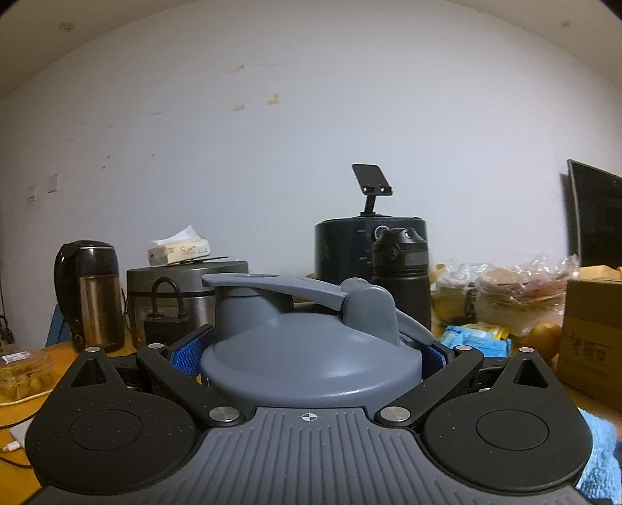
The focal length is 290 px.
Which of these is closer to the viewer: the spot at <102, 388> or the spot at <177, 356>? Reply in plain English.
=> It's the spot at <102, 388>.
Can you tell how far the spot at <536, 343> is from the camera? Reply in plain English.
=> 406mm.
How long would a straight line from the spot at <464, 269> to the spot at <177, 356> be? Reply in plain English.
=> 776mm
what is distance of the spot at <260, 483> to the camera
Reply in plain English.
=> I'd say 41mm.
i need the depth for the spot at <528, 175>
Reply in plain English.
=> 993mm.
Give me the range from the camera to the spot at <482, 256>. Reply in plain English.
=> That's 1012mm.
